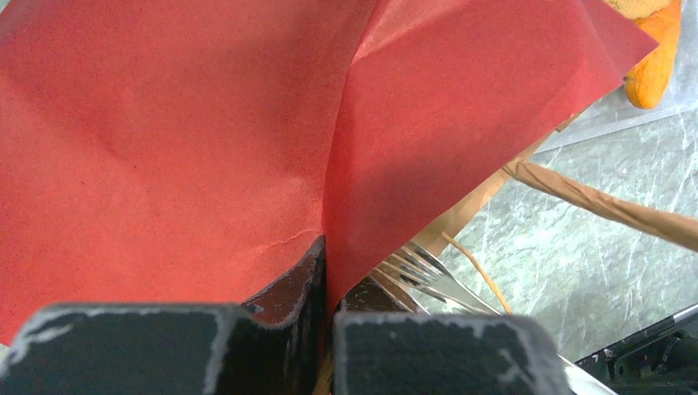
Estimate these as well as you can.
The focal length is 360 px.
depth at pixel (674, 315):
470 millimetres
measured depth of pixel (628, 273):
441 millimetres
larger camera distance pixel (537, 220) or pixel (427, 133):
Pixel (537, 220)
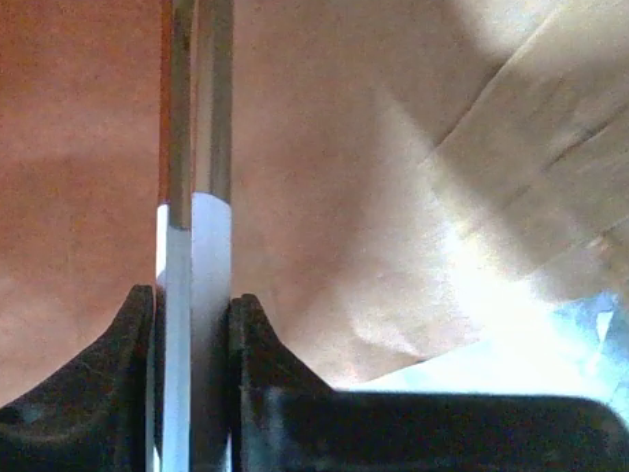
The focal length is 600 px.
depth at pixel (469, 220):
169 millimetres
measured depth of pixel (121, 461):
66 millimetres
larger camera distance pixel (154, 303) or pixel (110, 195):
Pixel (110, 195)
